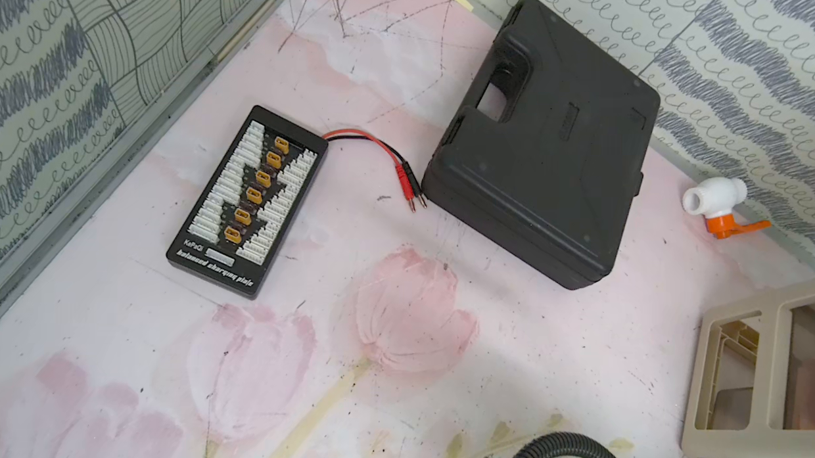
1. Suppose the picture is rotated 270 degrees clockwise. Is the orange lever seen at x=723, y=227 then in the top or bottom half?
top
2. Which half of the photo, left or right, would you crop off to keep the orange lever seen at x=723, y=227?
left
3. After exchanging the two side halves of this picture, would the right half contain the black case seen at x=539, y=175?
no
